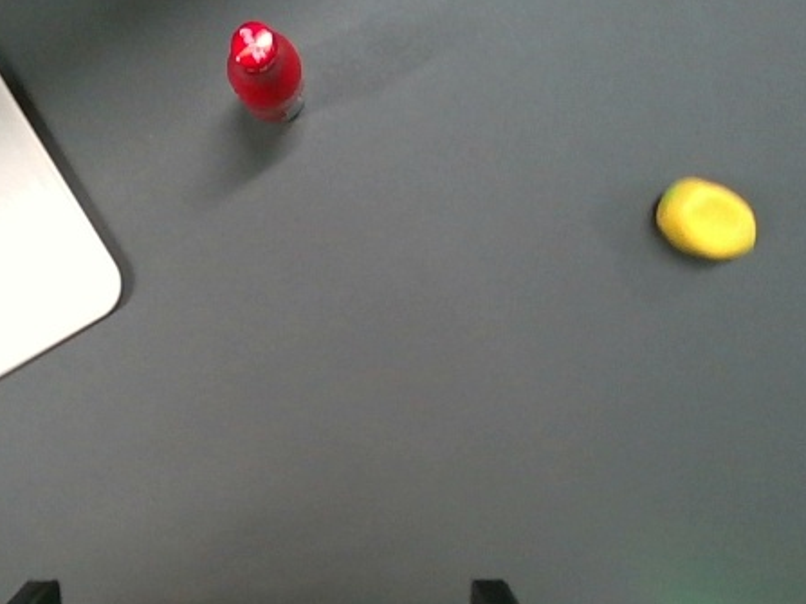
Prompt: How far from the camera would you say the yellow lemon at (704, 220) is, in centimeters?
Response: 57.1cm.

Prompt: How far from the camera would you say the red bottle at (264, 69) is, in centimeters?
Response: 42.6cm.

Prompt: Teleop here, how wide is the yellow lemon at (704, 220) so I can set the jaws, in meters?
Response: 0.083m.

